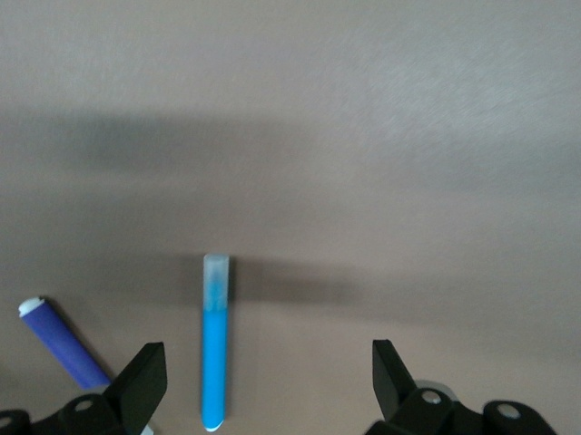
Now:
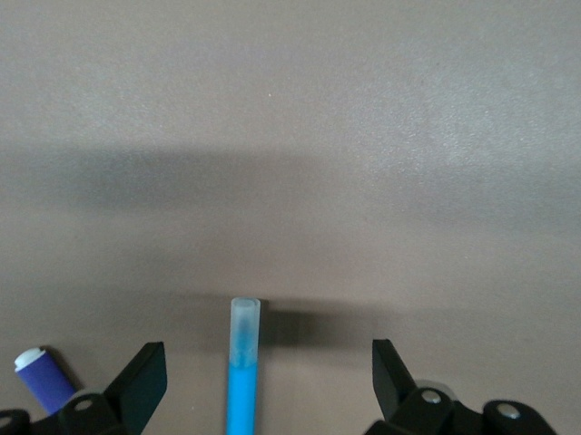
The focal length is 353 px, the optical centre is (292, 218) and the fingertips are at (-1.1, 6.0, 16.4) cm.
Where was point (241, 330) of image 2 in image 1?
[213, 281]
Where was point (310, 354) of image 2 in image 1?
[283, 303]
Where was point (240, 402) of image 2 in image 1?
[213, 340]
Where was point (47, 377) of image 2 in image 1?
[47, 321]
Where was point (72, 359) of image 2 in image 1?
[67, 307]
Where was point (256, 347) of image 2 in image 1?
[226, 295]
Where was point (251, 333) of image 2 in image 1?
[222, 284]
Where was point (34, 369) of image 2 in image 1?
[35, 315]
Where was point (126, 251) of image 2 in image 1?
[113, 212]
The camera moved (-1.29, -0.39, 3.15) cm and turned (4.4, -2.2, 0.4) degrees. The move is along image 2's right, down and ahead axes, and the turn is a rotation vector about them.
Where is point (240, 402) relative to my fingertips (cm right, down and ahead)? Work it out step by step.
Same point in image 1: (213, 340)
Lens distortion: small, but the point shifts too little to triangulate reliably
Depth ≈ 19.2 cm
Right of the camera = (x - centre x) · depth / focal length = (240 - 292) · 19.2 / 353 = -2.8 cm
Down from the camera = (y - centre y) · depth / focal length = (402 - 218) · 19.2 / 353 = 10.0 cm
Offset = (right, down, depth) - fingertips = (-2.8, 10.0, 19.2) - (-1.1, 6.0, 16.4) = (-1.7, 4.0, 2.8) cm
Between the fingers? no
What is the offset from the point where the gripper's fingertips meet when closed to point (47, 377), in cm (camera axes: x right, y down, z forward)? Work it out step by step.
Same point in image 1: (47, 321)
Lens distortion: small
With the camera's turn undone = (47, 321) rotated by (-4.4, 2.2, -0.4) degrees = (61, 350)
Parallax in y = 350 - 377 = -27 px
Pixels from centre = 350 - 218 = 132 px
Depth = (focal length · move down - pixels from centre · move ahead) / parallax = (353 · (-0.39) - 132 · 3.15) / (-27) = (-137.67 - 415.8) / (-27) = -553.47 / (-27) = 20.5 cm
Right of the camera ≈ -14.4 cm
Down from the camera ≈ 9.4 cm
Offset = (right, down, depth) - fingertips = (-14.4, 9.4, 20.5) - (-1.1, 6.0, 16.4) = (-13.3, 3.4, 4.1) cm
Between the fingers? no
